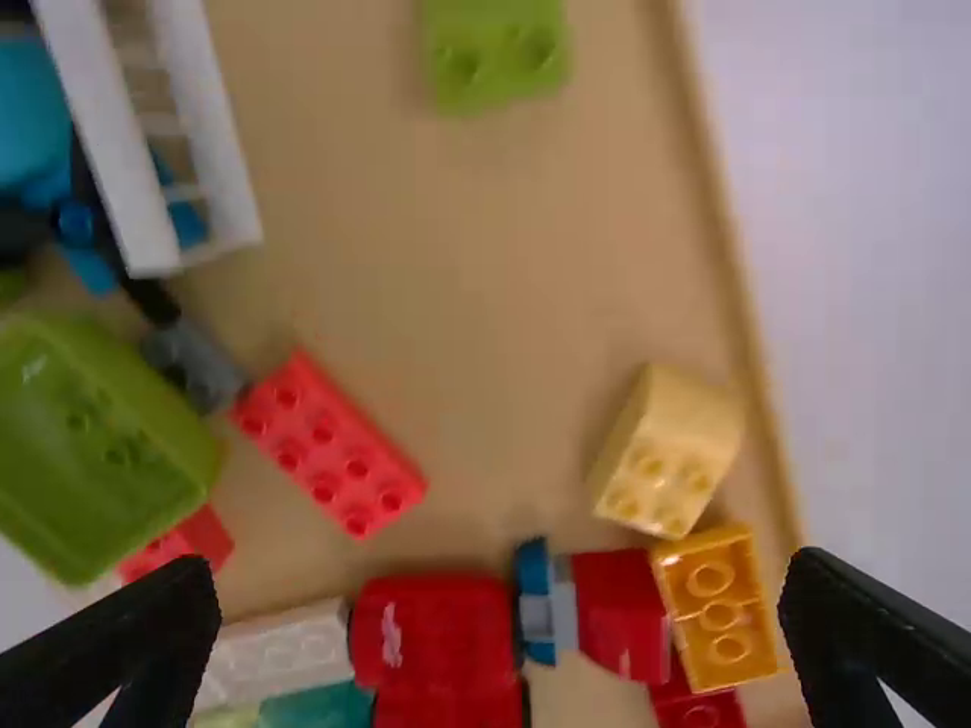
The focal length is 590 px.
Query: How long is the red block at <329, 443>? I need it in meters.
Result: 0.063 metres.
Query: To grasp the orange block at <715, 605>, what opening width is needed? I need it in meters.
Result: 0.031 metres.
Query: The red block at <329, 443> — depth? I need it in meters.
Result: 0.193 metres.
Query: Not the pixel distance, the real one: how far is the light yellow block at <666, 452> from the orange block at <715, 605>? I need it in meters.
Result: 0.066 metres.
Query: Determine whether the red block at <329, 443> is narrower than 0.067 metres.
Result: Yes.
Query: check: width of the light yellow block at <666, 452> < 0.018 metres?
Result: No.
